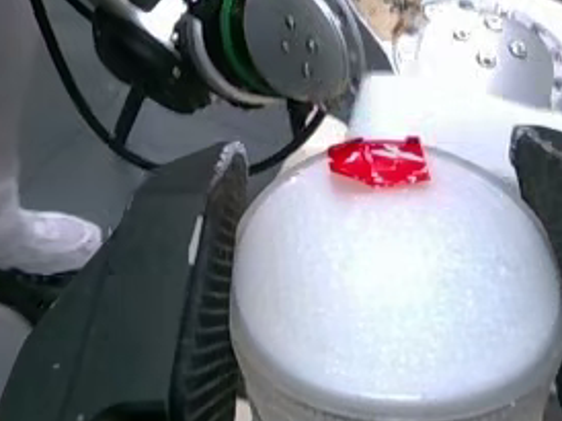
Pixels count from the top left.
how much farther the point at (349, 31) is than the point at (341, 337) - 17.5 cm
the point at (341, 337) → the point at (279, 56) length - 22.3 cm
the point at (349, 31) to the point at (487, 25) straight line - 4.4 cm
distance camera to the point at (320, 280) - 8.8 cm
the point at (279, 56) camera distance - 29.5 cm
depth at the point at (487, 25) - 24.2 cm
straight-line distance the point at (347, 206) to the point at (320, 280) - 0.9 cm
